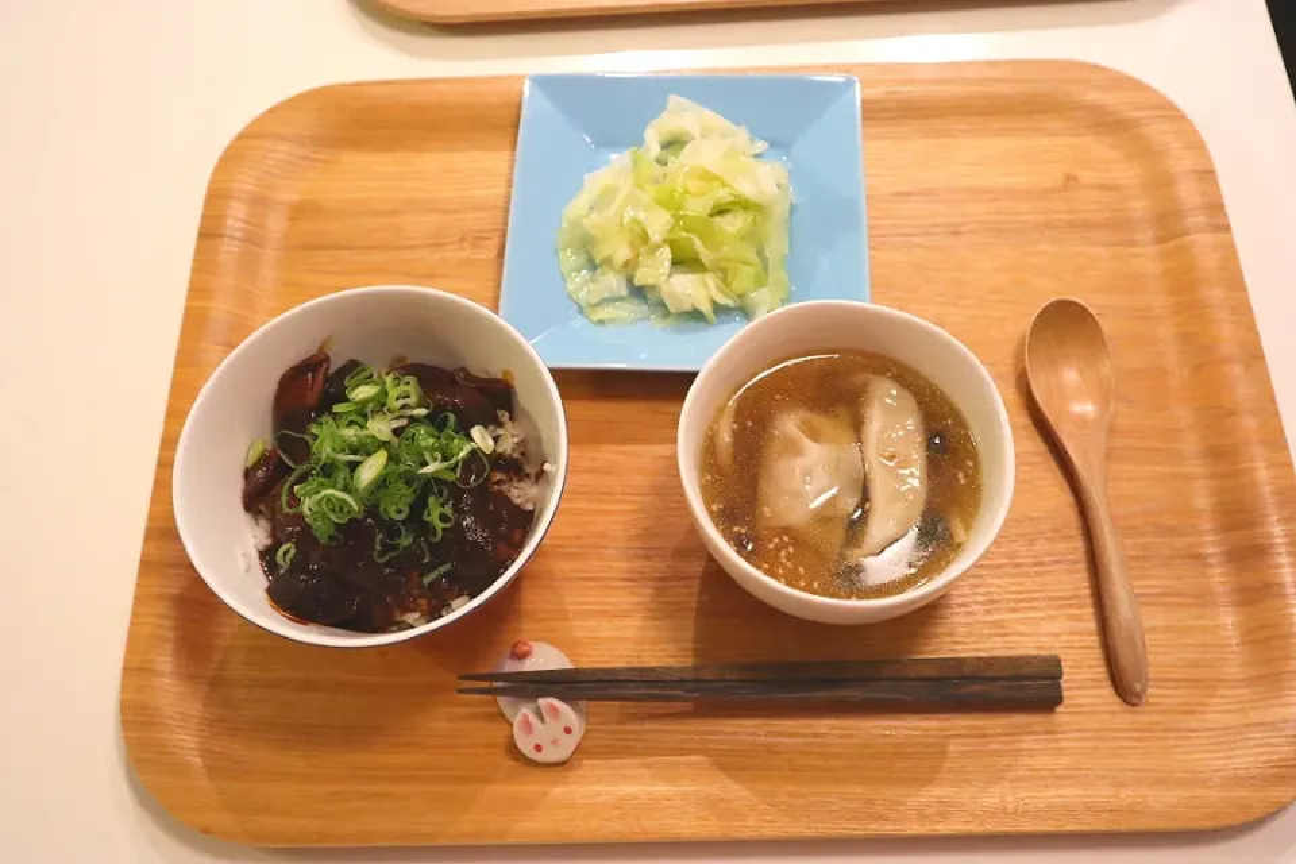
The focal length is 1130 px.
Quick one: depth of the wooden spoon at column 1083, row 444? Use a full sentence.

The camera sees the wooden spoon at column 1083, row 444 at a depth of 418 mm.

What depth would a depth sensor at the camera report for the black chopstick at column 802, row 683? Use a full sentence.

The distance between the lens and the black chopstick at column 802, row 683 is 376 mm.

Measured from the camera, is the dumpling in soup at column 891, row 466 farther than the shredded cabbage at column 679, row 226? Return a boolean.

False

